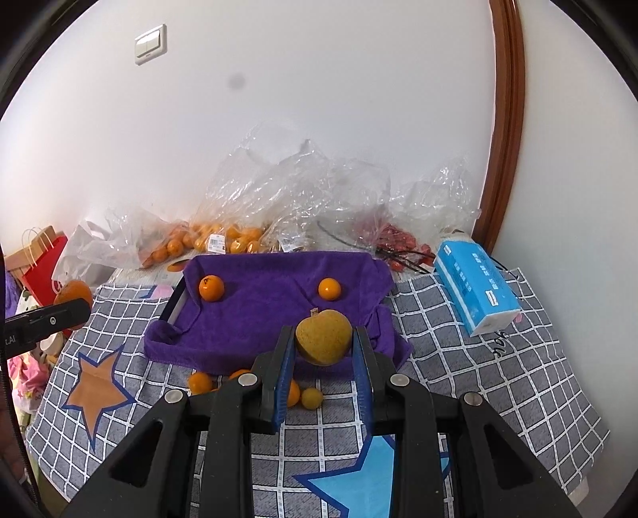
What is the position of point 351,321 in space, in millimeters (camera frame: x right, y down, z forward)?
(40, 71, 342)

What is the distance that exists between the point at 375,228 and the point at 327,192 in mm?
98

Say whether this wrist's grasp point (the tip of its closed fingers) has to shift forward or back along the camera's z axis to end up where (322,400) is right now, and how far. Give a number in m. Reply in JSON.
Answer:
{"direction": "forward", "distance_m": 0.121}

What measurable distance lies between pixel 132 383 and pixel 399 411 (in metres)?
0.37

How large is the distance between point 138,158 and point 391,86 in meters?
0.60

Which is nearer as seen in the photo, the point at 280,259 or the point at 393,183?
the point at 280,259

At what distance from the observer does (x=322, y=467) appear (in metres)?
0.19

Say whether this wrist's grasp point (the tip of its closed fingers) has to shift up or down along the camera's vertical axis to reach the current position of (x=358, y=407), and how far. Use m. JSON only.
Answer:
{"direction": "down", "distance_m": 0.118}

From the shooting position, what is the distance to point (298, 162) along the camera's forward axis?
17.25 inches

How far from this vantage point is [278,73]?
0.36 metres

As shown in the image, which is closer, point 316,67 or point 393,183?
point 316,67

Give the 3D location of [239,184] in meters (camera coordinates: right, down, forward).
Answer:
(-0.164, -0.169, 0.440)

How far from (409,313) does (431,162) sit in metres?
0.35

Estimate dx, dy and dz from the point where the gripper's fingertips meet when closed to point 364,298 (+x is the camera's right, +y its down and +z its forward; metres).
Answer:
(0.059, 0.004, 0.230)

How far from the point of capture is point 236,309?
1.195ft

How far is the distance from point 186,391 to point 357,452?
223mm

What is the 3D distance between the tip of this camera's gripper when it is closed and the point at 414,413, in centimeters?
7.6

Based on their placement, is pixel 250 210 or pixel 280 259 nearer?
pixel 280 259

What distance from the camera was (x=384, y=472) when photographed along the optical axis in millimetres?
182

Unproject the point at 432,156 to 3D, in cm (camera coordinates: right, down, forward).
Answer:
(24.4, -25.7, 46.8)

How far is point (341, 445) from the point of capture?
214 mm

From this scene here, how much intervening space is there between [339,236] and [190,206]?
37.9 centimetres

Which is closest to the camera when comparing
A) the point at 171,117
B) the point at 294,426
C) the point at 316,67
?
the point at 294,426

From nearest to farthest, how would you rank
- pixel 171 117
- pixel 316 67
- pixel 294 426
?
pixel 294 426, pixel 316 67, pixel 171 117

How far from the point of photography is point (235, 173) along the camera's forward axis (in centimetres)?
41.8

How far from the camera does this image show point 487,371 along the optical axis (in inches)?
9.91

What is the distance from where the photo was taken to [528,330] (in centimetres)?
30.0
